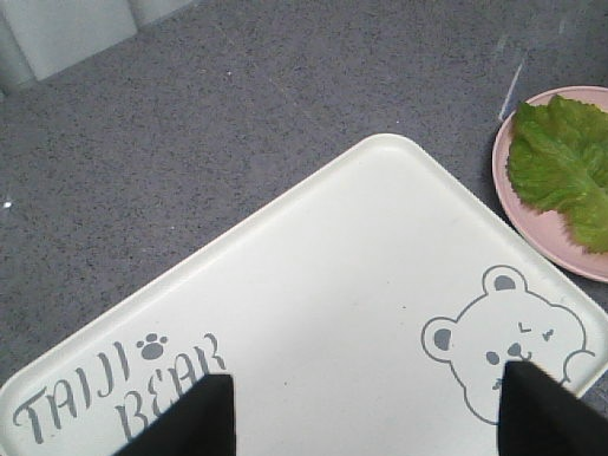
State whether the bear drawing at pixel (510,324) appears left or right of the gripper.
I'd say right.
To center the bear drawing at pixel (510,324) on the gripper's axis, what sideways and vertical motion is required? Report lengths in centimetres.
Move the gripper 11.6 centimetres right and 13.8 centimetres down.
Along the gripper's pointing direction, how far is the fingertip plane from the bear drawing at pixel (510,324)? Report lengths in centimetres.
29.3 centimetres along the approach axis.
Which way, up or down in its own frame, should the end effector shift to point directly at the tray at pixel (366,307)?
To aim directly at the tray at pixel (366,307), the end effector must shift, in its own frame, down.
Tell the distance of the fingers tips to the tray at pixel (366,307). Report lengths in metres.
Around 0.322 metres, I'd say.
